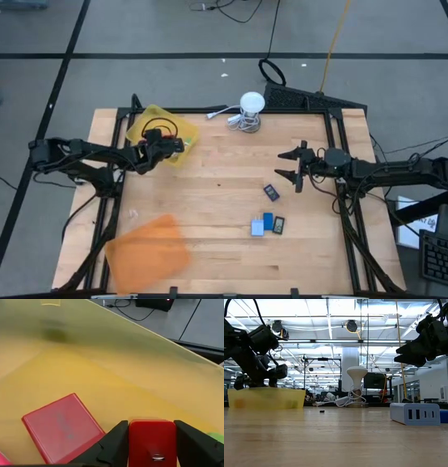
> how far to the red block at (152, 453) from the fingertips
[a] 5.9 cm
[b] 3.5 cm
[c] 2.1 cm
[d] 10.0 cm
[c]
